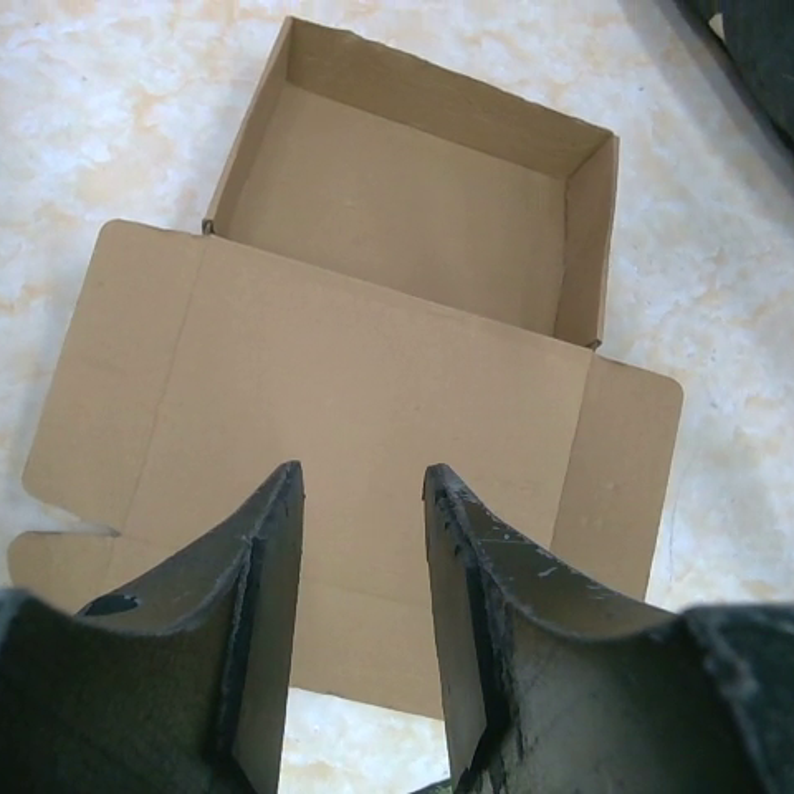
Check whether the box seen at (361, 331) sits less than 11 centimeters away from the jaw tips.
No
